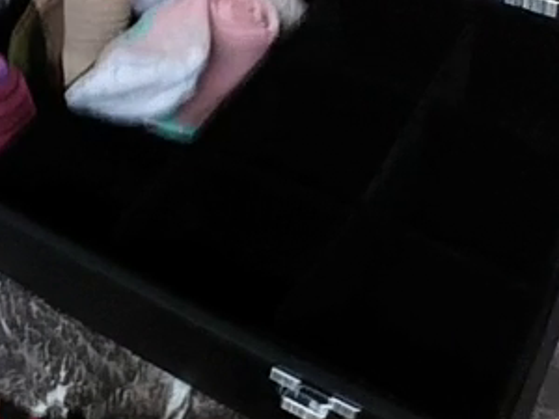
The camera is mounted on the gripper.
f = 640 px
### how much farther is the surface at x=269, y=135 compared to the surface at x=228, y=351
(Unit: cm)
9 cm

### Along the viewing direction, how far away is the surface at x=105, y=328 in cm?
28 cm

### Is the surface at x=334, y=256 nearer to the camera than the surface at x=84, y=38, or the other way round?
the surface at x=334, y=256

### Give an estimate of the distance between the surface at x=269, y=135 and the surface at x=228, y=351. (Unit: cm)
12 cm

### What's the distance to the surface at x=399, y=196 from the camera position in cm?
27 cm

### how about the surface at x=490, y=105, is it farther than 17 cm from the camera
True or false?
true

